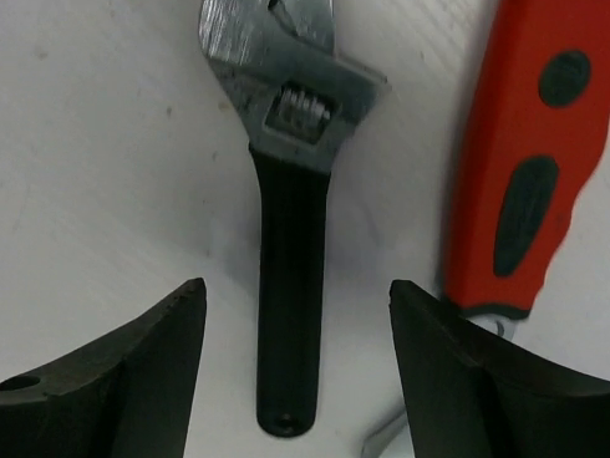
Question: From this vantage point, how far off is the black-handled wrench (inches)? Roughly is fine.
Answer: 6 in

